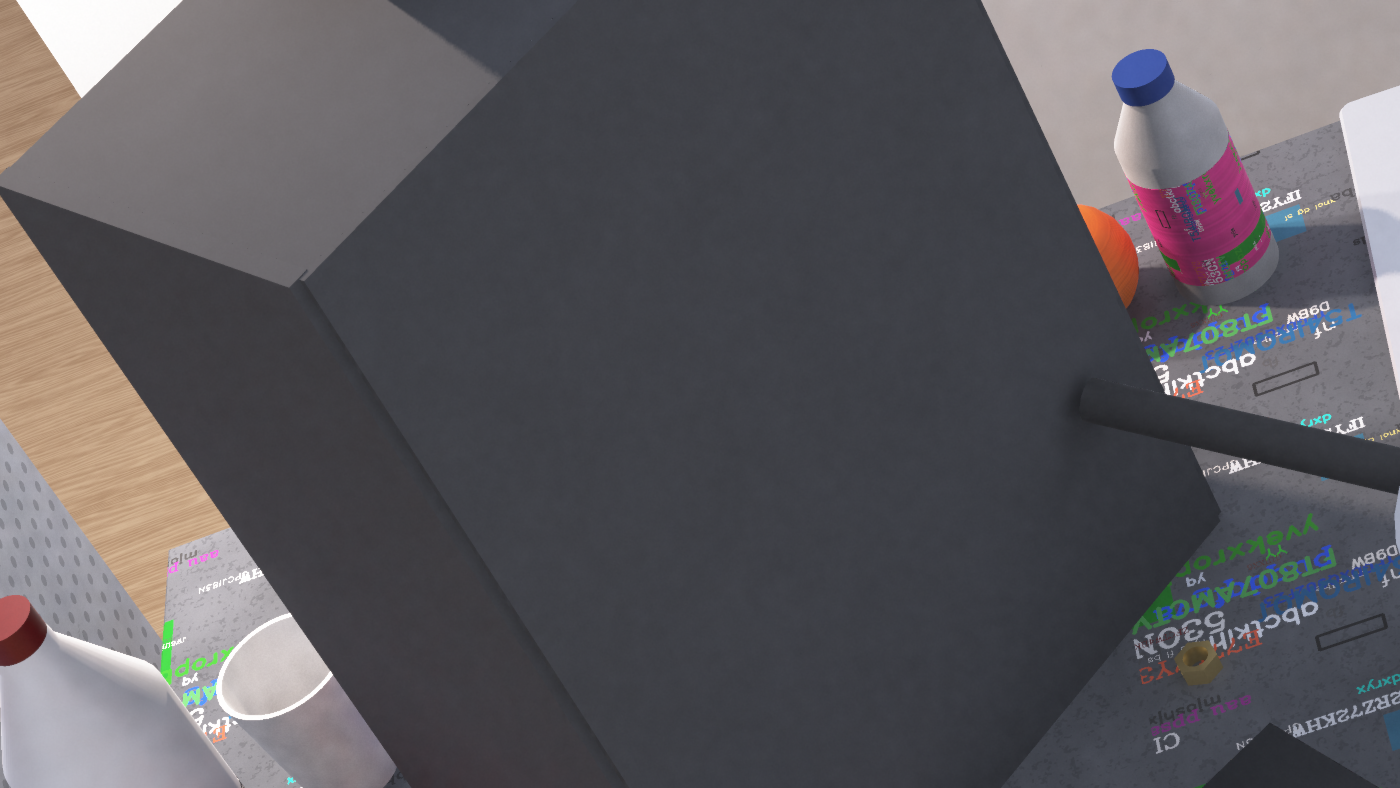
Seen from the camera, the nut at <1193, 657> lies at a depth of 1.97 m.
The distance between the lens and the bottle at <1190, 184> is 2.10 m.
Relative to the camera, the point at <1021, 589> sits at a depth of 1.95 m.
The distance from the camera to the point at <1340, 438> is 1.87 m.
